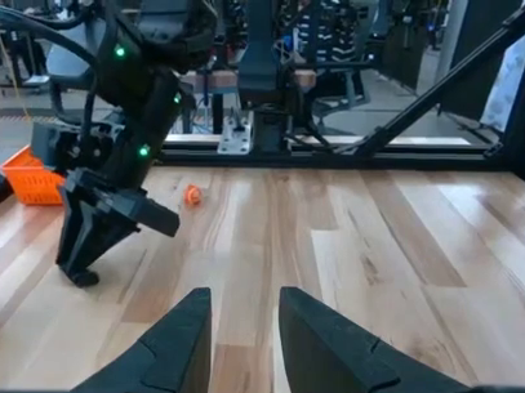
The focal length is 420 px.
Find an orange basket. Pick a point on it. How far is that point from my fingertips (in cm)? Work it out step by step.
Where the fingertips would meet: at (250, 308), depth ≈ 11.0 cm
Orange basket: at (32, 181), depth ≈ 52.7 cm
Ahead = object depth − fingertip depth = 52.7 − 11.0 = 41.7 cm
Right of the fingertips ≈ -23.6 cm
Down from the fingertips ≈ -8.8 cm
Distance = √(ahead² + right² + down²) = √(41.7² + (-23.6)² + (-8.8)²) = 48.7 cm
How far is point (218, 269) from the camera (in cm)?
41.2
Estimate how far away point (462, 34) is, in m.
3.417
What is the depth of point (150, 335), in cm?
7.6
